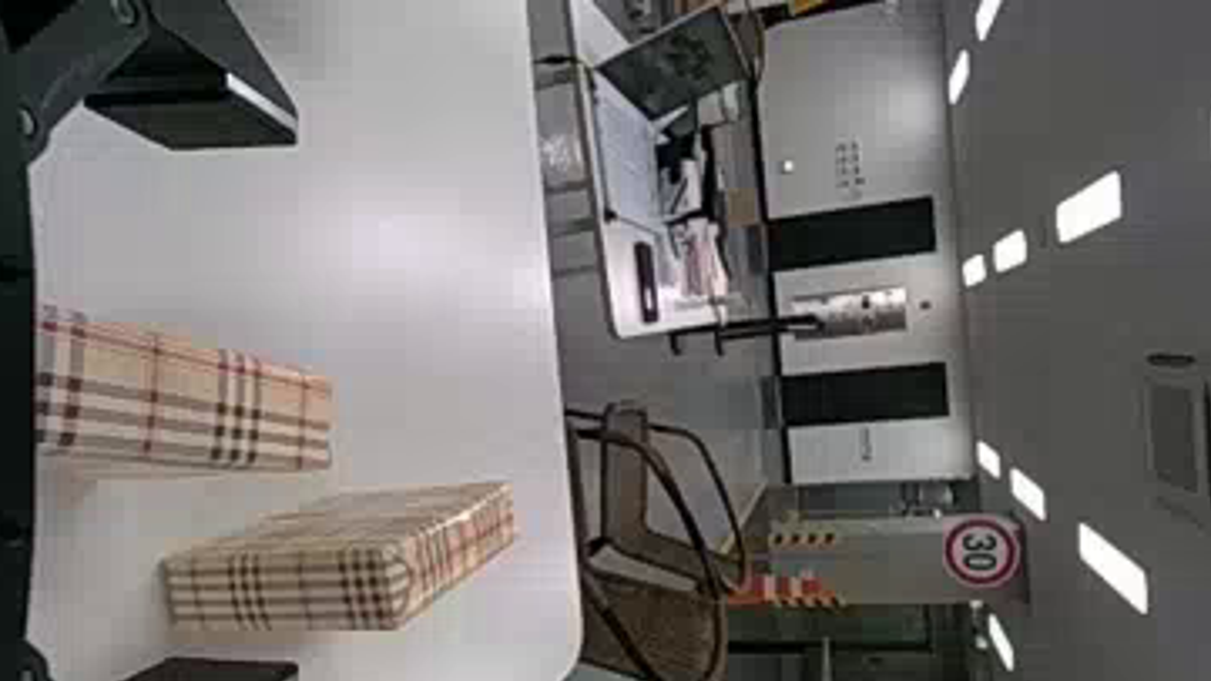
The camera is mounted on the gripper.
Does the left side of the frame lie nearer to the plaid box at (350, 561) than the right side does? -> Yes.
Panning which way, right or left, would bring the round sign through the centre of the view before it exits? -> Right.
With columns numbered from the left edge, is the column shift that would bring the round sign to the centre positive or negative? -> Negative.
